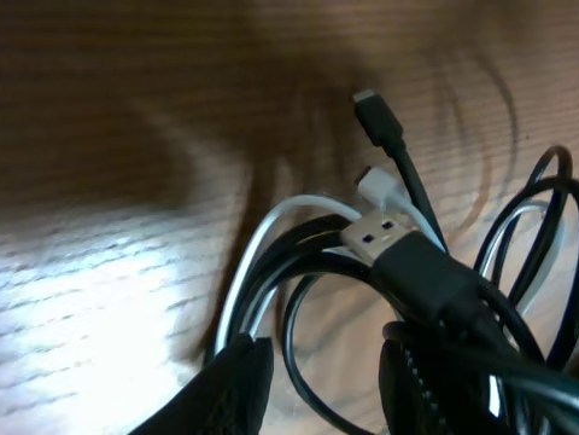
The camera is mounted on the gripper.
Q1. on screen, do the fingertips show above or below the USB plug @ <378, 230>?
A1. Below

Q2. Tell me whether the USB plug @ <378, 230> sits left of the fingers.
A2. No

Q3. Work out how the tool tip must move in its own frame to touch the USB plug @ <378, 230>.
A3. Right by 1.4 cm; up by 2.6 cm; forward by 1.6 cm

